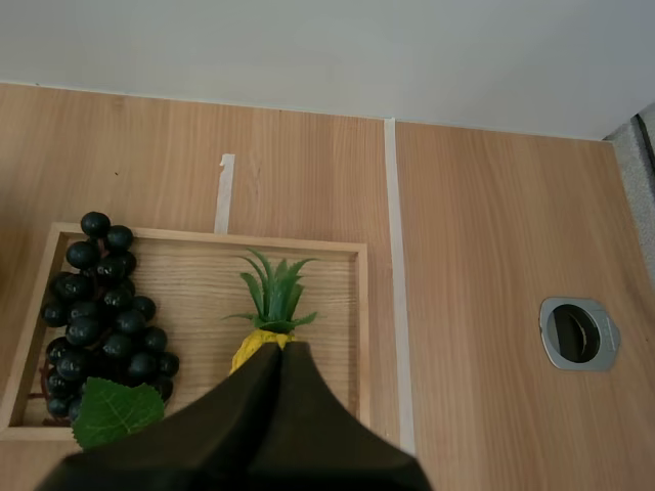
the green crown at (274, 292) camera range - 28.7 cm.
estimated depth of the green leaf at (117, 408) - 25.9 cm.
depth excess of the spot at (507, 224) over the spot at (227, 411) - 33.6 cm.
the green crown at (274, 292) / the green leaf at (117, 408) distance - 12.8 cm.
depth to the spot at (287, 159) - 39.4 cm.
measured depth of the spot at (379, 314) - 35.6 cm.
